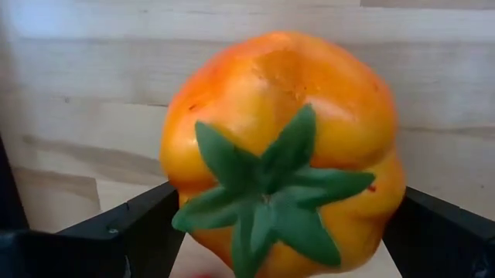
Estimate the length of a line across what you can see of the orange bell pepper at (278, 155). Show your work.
Actual size ≈ 6.6 cm
Edges: (164, 169), (394, 142)
Apparent size = √((394 - 164)² + (169 - 142)²) = 232 px
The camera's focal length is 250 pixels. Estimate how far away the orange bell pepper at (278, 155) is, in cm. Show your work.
Distance = focal length · actual size / apparent size = 250 · 6.6 / 232 = 7.1 cm
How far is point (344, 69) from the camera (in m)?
0.07
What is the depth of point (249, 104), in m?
0.07
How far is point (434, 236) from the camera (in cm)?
6.6
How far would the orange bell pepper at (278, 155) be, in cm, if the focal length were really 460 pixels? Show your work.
Distance = focal length · actual size / apparent size = 460 · 6.6 / 232 = 13.1 cm
